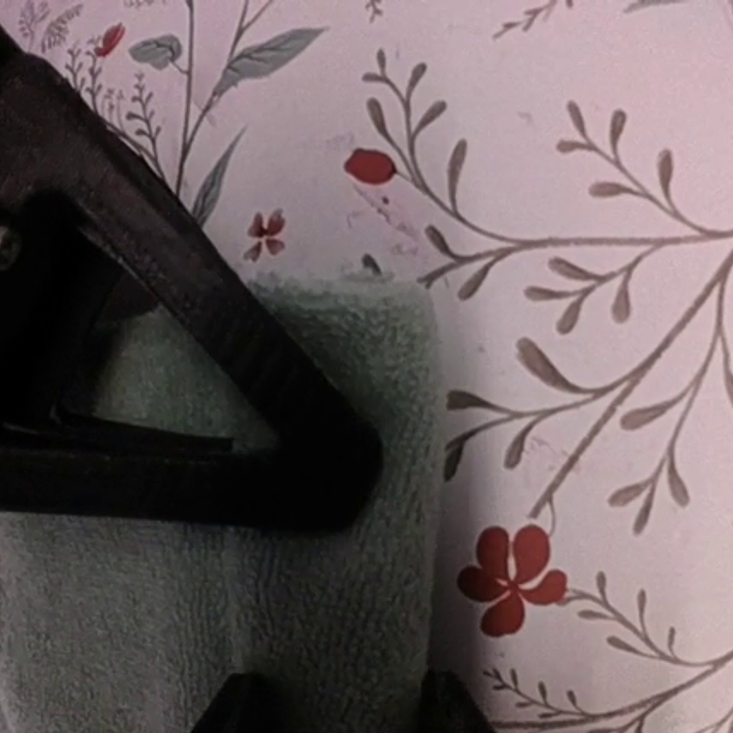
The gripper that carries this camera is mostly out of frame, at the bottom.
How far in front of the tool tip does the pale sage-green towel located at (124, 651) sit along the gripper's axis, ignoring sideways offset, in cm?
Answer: Estimated 1.5 centimetres.
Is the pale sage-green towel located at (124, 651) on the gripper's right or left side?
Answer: Going by the photo, left.
